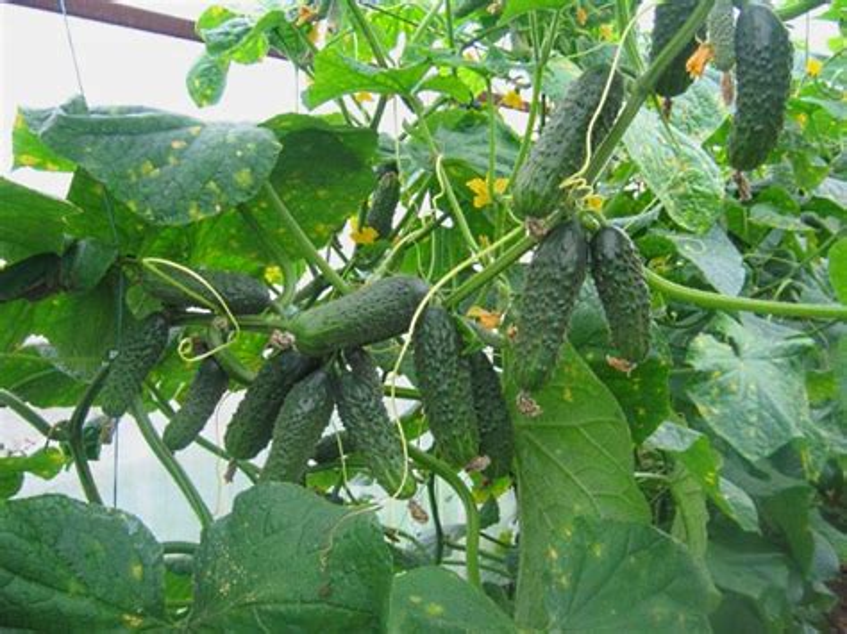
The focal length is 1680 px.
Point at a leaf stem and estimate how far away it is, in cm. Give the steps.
Pixel: (465, 504)
Edges: (411, 445), (481, 586)
Apparent span = √((481 − 411)² + (586 − 445)²) = 157 px
Real span ≈ 9.1 cm
Depth = focal length × real span / apparent span = 1680 × 9.1 / 157 = 97.4 cm
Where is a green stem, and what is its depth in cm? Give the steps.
Pixel: (79, 442)
Edges: (86, 499), (102, 367)
Apparent span = √((102 − 86)² + (499 − 367)²) = 133 px
Real span ≈ 7.8 cm
Depth = focal length × real span / apparent span = 1680 × 7.8 / 133 = 98.5 cm
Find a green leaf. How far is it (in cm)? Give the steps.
Pixel: (567, 470)
Edges: (535, 624), (588, 370)
Apparent span = √((588 − 535)² + (624 − 370)²) = 259 px
Real span ≈ 15.0 cm
Depth = focal length × real span / apparent span = 1680 × 15.0 / 259 = 97.3 cm
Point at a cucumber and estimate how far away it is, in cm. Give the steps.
Pixel: (549, 304)
Edges: (524, 390), (570, 222)
Apparent span = √((570 − 524)² + (390 − 222)²) = 174 px
Real span ≈ 8.7 cm
Depth = focal length × real span / apparent span = 1680 × 8.7 / 174 = 84.0 cm
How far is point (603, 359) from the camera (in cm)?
103.2
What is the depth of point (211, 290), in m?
0.911
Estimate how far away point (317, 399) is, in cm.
87.3
